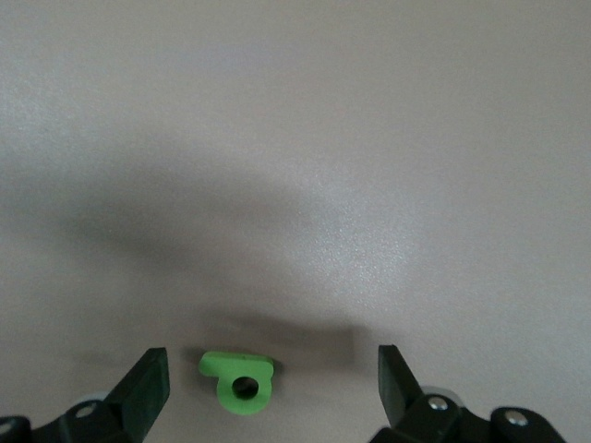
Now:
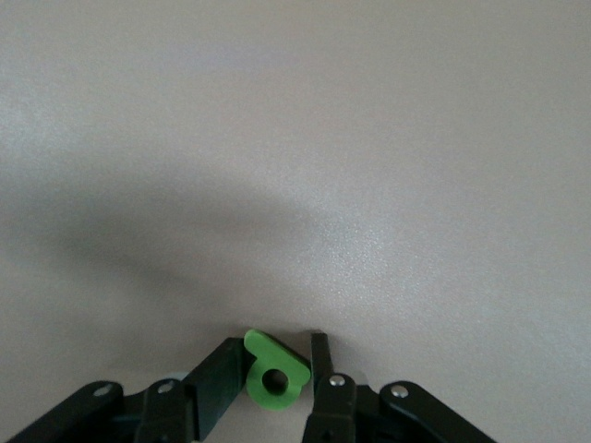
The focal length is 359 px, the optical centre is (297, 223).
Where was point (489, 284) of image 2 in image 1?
[510, 283]
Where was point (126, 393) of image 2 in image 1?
on the gripper
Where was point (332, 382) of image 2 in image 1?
on the gripper
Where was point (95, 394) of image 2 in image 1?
on the gripper
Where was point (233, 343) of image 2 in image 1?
on the gripper
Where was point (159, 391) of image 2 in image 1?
on the gripper
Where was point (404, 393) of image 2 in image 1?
on the gripper
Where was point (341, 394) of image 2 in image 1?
on the gripper
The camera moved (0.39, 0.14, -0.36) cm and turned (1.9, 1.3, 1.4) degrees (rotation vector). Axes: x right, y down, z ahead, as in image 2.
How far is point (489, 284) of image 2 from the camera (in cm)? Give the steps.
In image 1: (510, 283)
Lens distortion: small
Without the rotation = (510, 283) rotated by (-1.9, -1.3, -1.4) degrees = (502, 289)
Shift in x = 502 - 489 = 13 px
Pixels from centre = 502 - 297 = 205 px
Depth = (focal length * move right - pixels from centre * move ahead) / shift = (359 * 0.39 - 205 * (-0.36)) / 13 = (140.01 - (-73.8)) / 13 = 213.81 / 13 = 16.4 cm
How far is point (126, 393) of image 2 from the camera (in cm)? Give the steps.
In image 1: it moves with the camera, so can't triangulate
Depth: about 14.8 cm
